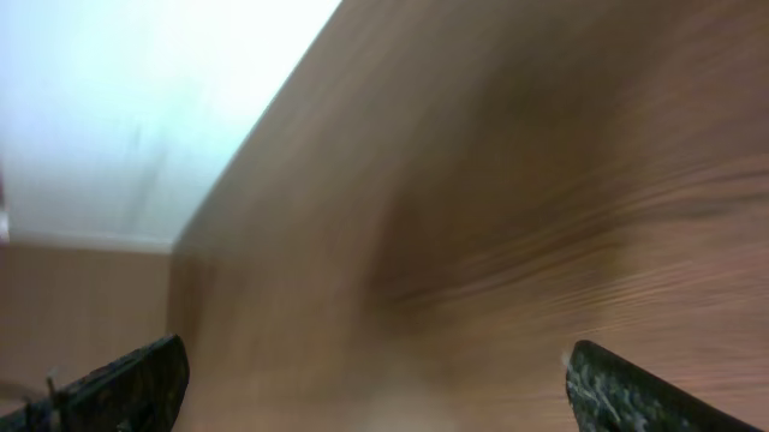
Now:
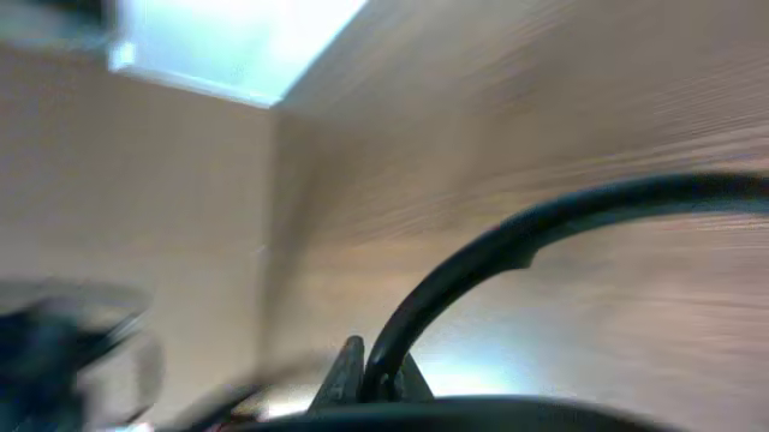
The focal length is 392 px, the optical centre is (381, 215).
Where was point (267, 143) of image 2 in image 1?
[163, 284]
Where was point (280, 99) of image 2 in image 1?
[176, 240]
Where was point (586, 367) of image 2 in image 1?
out of view
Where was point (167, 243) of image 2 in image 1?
hidden
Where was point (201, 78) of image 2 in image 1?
[91, 232]
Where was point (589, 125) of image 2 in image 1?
[352, 268]
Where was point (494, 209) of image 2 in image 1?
[310, 339]
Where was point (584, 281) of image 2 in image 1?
[362, 396]
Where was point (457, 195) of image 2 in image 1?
[289, 327]
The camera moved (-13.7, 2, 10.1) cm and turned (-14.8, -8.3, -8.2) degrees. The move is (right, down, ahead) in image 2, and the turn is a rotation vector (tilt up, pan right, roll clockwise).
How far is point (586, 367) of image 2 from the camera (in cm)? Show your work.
Same point in image 1: out of view, so can't triangulate
Estimated depth ≈ 29.1 cm
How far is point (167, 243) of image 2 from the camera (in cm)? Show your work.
Same point in image 1: hidden, so can't triangulate
Estimated depth ≈ 91.3 cm
